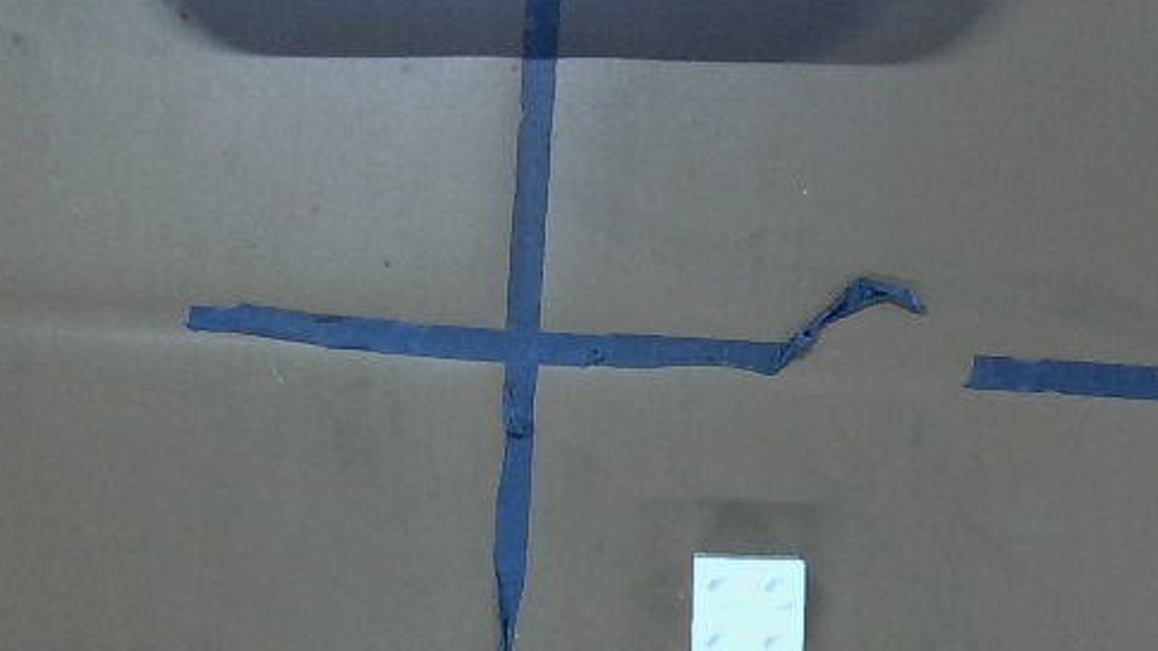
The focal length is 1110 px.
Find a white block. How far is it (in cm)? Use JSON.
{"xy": [750, 599], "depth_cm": 31.5}
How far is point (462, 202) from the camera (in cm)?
33.6
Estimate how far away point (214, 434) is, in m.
0.338
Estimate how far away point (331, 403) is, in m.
0.338
